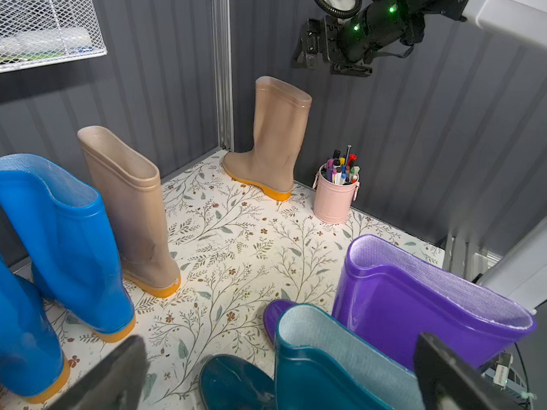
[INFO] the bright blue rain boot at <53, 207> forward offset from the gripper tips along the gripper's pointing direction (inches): 8
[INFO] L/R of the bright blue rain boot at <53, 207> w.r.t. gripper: left
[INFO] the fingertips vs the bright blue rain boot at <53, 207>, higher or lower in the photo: lower
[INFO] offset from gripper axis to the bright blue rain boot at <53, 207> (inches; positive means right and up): [-10, -3]
